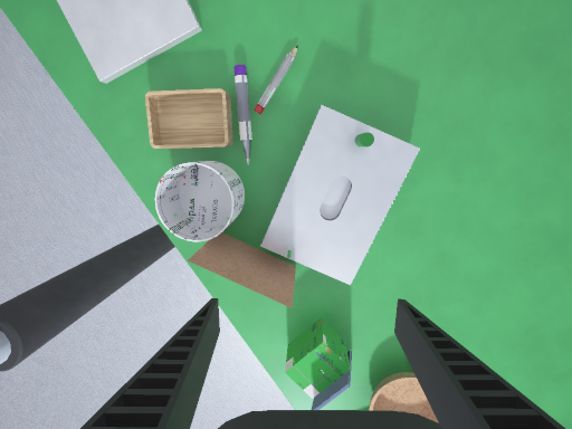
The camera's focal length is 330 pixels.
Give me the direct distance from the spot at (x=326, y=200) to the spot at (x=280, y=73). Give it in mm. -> 157 mm.
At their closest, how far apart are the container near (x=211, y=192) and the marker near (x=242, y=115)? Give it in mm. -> 20 mm.
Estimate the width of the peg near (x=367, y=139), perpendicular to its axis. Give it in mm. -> 14 mm.
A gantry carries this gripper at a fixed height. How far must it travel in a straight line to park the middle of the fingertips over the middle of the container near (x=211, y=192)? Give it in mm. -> 125 mm.
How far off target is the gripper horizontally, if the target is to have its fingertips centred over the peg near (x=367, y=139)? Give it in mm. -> 103 mm.
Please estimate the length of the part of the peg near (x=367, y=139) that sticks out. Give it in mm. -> 35 mm.
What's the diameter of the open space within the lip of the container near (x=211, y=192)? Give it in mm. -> 84 mm.
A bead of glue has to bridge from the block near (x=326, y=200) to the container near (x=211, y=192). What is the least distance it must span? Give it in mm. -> 41 mm.
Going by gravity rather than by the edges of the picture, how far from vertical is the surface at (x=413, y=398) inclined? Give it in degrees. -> 90°.
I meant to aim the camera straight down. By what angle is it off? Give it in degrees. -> 12°.
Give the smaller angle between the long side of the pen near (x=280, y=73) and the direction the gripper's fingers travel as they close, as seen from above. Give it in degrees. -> 57°.
